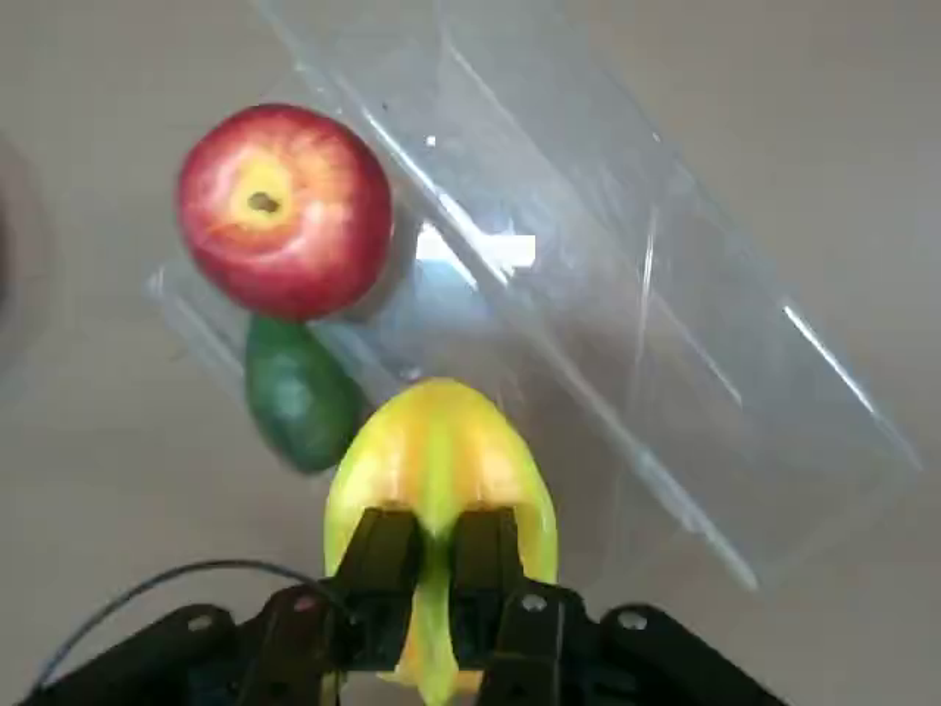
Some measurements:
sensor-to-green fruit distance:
280 millimeters.
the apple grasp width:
75 millimeters.
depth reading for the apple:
192 millimeters.
